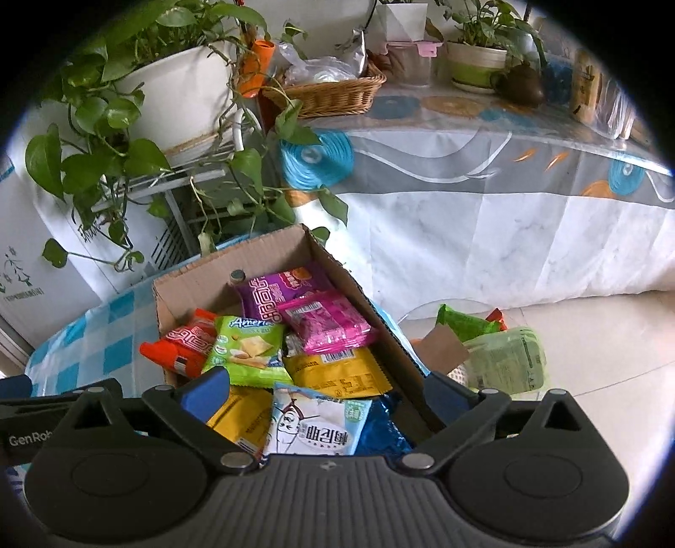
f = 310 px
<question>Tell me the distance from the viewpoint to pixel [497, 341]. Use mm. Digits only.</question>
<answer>441</answer>
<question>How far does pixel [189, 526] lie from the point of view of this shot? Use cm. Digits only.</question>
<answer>3.4</answer>
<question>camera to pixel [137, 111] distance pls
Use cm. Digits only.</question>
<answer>25.5</answer>
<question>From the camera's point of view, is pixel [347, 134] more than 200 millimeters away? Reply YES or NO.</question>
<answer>YES</answer>
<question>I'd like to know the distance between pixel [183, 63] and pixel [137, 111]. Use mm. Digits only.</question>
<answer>84</answer>
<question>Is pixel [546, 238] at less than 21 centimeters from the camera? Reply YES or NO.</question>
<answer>NO</answer>
